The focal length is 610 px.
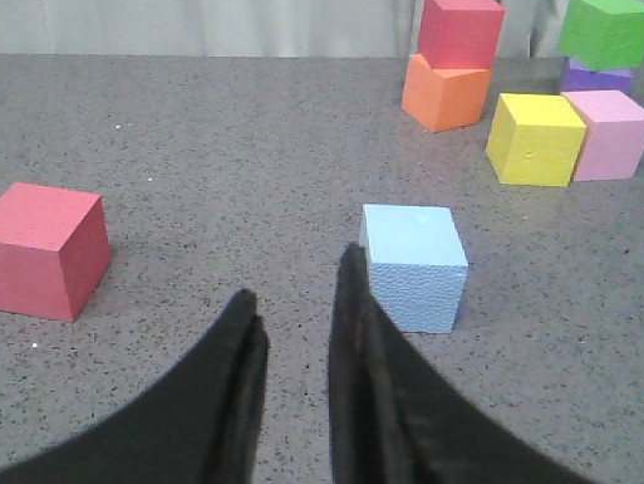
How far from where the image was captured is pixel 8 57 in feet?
2.329

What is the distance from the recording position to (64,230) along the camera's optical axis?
1.237ft

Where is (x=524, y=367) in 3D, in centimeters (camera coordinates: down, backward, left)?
(7.8, -39.7, -12.6)

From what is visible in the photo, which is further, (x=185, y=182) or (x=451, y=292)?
(x=185, y=182)

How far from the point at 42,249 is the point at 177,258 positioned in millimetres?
109

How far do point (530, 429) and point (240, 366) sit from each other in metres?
0.309

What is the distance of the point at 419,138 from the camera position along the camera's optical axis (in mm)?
617

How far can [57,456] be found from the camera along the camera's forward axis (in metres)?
0.065

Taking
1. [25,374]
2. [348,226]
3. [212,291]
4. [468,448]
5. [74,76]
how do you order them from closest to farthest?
[468,448] < [25,374] < [212,291] < [348,226] < [74,76]

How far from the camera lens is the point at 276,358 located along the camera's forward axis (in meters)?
0.389

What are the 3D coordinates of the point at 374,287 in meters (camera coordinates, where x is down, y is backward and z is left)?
(0.028, -0.388, -0.033)

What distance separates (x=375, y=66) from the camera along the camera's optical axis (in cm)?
75.4

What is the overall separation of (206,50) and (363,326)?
2.317 feet

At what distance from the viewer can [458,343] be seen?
0.408 meters

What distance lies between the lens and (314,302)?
16.91 inches

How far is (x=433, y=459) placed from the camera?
0.228 ft

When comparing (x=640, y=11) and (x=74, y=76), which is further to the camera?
(x=74, y=76)

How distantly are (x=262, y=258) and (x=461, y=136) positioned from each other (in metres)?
0.275

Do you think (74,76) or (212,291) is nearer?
(212,291)

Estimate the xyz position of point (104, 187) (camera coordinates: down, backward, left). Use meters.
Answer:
(-0.046, -0.519, 0.184)

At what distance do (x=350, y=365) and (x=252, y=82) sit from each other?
2.073ft

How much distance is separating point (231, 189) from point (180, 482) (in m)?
0.476

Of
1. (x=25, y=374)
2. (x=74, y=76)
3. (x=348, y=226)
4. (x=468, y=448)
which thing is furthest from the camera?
(x=74, y=76)
